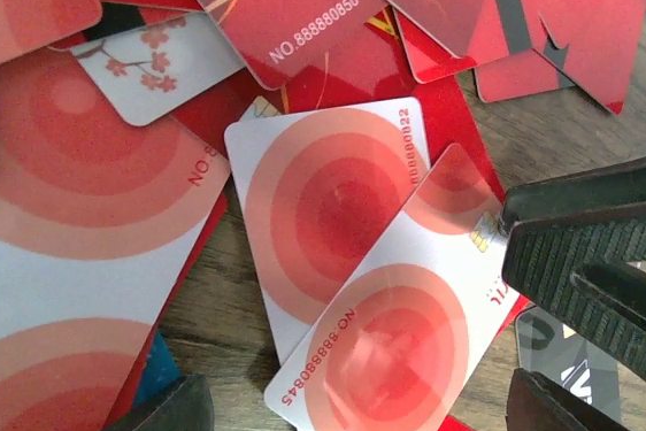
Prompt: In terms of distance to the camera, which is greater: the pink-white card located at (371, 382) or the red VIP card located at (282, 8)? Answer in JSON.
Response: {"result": "pink-white card"}

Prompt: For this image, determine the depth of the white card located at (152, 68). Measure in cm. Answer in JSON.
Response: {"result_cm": 8.6}

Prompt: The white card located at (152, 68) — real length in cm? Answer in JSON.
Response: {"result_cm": 2.6}

